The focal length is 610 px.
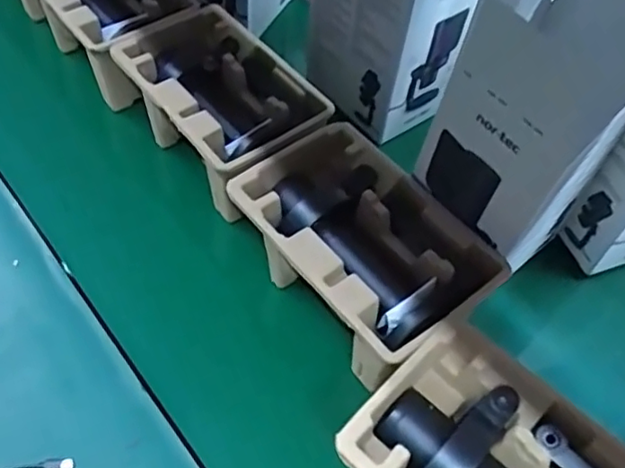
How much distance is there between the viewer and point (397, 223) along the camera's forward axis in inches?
22.77

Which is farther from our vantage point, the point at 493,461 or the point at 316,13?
the point at 316,13

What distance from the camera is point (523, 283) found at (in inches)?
26.69

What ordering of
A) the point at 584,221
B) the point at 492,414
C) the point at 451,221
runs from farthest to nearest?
the point at 584,221 > the point at 451,221 > the point at 492,414

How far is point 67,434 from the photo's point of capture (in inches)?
20.03

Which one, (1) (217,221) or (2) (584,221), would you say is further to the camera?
(1) (217,221)

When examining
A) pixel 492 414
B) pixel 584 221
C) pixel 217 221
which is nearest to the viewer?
pixel 492 414

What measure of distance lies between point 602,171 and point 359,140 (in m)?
0.227

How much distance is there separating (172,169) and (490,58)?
423mm

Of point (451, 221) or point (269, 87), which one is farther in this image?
point (269, 87)

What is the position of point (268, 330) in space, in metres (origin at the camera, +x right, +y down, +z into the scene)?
(-0.053, 0.115, 0.726)

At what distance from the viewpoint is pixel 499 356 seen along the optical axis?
46.6 cm

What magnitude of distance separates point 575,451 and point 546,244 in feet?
0.870

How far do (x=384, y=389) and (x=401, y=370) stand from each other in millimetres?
20

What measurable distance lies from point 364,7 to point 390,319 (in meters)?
0.350

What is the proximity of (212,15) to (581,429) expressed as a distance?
1.841ft

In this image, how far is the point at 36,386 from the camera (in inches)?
21.00

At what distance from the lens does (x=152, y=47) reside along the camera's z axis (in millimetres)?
674

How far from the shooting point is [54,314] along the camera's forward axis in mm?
572

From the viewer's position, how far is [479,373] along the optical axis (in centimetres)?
47.0

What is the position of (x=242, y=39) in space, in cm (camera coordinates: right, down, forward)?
(-7.9, -22.1, 68.8)

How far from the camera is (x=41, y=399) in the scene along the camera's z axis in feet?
1.726

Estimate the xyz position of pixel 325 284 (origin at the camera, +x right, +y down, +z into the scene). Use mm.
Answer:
(10, 41, 502)
